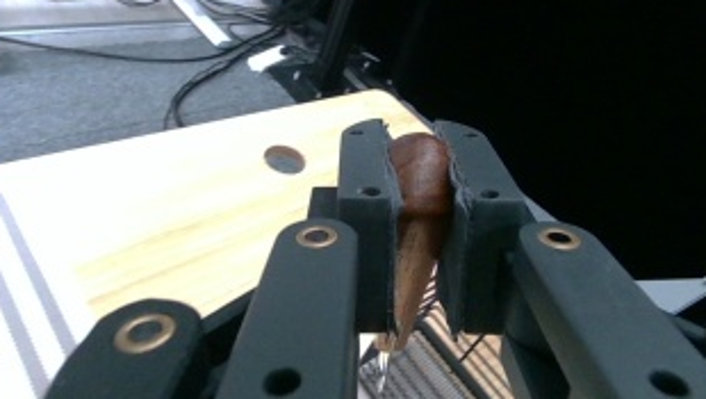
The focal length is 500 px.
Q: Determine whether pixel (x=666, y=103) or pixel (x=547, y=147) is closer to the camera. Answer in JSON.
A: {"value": "pixel (x=666, y=103)"}
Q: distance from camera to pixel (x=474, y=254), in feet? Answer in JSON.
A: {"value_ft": 0.3}
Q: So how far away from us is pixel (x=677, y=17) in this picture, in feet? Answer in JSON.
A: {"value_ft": 3.3}
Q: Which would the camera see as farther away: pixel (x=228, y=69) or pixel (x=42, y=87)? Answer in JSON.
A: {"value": "pixel (x=228, y=69)"}
